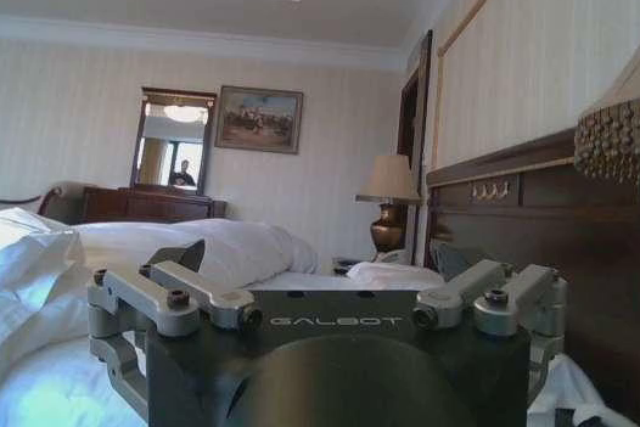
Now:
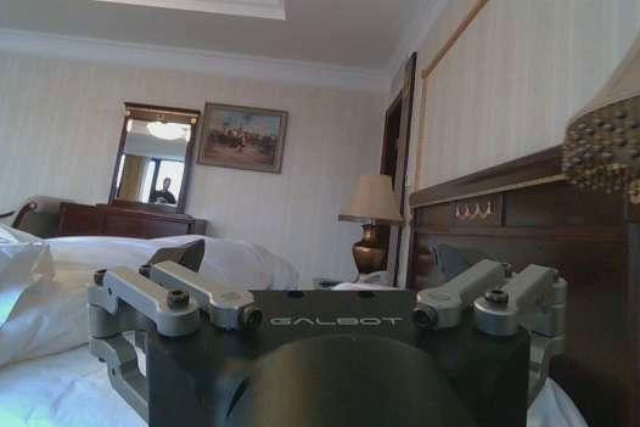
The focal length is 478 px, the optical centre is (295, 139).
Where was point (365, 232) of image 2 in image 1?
[383, 212]
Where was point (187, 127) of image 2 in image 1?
[204, 110]
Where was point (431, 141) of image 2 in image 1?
[448, 121]
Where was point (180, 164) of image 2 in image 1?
[198, 147]
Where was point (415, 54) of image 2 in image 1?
[431, 32]
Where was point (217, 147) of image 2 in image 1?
[234, 130]
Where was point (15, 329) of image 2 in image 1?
[52, 312]
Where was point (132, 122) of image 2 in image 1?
[149, 106]
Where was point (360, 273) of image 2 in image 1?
[379, 251]
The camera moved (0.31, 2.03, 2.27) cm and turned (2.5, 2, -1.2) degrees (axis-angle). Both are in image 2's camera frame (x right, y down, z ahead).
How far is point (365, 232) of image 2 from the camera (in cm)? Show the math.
In image 1: (383, 212)
Lens distortion: small
Corrected for the turn = (383, 212) rotated by (-2.5, -2, 1.2) degrees = (365, 235)
Parallax in y = 235 - 232 = 3 px, too small to triangulate
Depth ≈ 309.6 cm
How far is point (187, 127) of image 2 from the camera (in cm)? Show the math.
In image 1: (204, 110)
Lens distortion: small
Corrected for the turn = (204, 110) rotated by (-2.5, -2, 1.2) degrees = (187, 129)
Parallax in y = 129 - 127 = 2 px, too small to triangulate
Depth ≈ 453.1 cm
